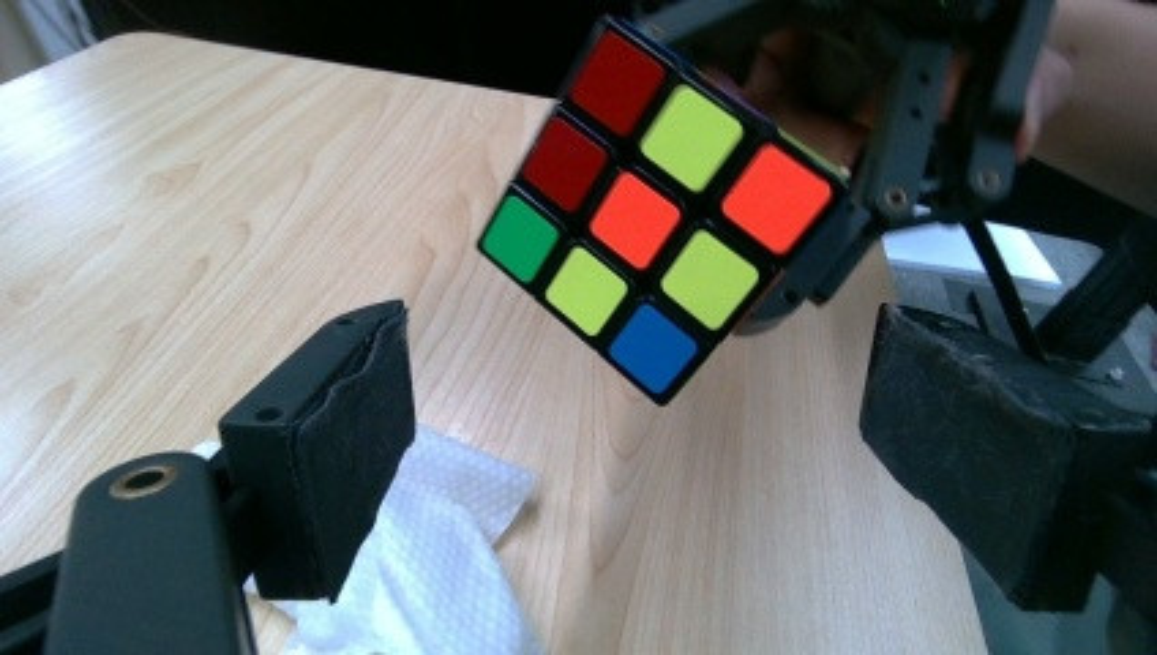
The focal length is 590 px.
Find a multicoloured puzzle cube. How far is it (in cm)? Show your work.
Location: (664, 203)
Edges: (553, 313), (730, 99)
Apparent size = sqrt((730 - 553)^2 + (313 - 99)^2) = 278 px
Real size ≈ 5.8 cm
Depth = focal length * real size / apparent size = 590 * 5.8 / 278 = 12.3 cm
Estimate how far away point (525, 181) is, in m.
0.13
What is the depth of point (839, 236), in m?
0.14
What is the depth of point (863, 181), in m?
0.14
